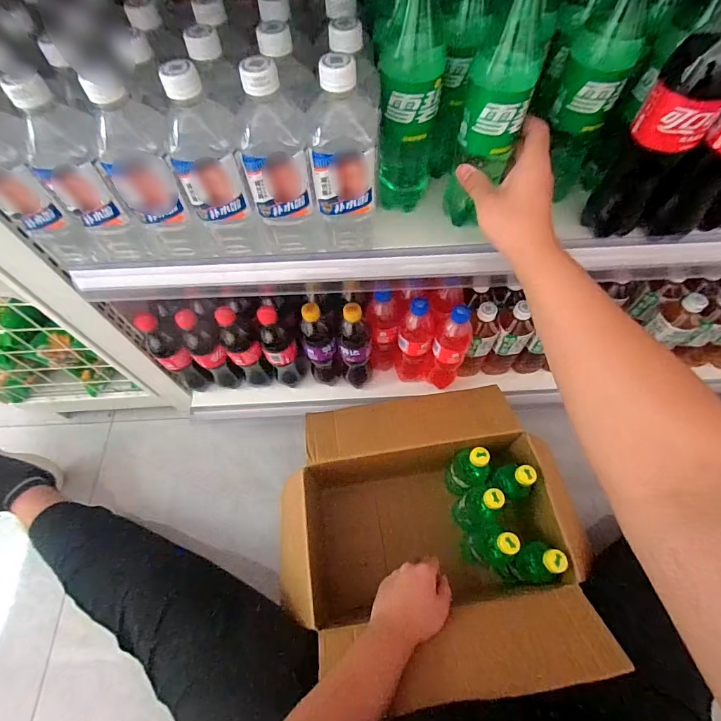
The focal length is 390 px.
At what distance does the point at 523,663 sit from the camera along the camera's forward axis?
0.486 m

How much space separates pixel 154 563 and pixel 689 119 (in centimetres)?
82.4

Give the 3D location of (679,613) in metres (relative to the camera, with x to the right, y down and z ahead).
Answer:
(0.211, 0.168, 0.260)

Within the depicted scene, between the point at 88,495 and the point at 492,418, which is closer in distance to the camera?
the point at 492,418

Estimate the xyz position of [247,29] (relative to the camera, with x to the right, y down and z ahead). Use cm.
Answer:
(-10.3, -30.3, 36.0)

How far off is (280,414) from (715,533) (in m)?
0.767

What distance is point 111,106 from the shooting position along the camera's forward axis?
1.107ft

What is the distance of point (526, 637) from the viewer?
512 millimetres

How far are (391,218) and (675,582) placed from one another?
0.442 meters

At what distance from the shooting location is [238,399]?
857 millimetres

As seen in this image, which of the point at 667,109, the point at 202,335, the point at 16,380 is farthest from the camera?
the point at 16,380

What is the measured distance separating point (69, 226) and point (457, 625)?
689 mm

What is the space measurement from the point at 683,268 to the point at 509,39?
576 mm

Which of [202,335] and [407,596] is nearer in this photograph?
[407,596]

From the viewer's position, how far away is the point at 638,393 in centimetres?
32.1

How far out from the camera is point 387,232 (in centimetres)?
49.6

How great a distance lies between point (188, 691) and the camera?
54.2 cm

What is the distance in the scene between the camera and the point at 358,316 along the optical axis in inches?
24.97

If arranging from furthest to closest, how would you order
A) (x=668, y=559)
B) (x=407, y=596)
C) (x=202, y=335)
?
(x=202, y=335), (x=407, y=596), (x=668, y=559)

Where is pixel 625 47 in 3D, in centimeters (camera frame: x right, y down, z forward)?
(23.8, -28.0, 35.2)

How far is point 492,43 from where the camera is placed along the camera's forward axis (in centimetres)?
34.5

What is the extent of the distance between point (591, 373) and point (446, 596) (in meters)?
0.383

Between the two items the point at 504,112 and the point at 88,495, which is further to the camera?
the point at 88,495
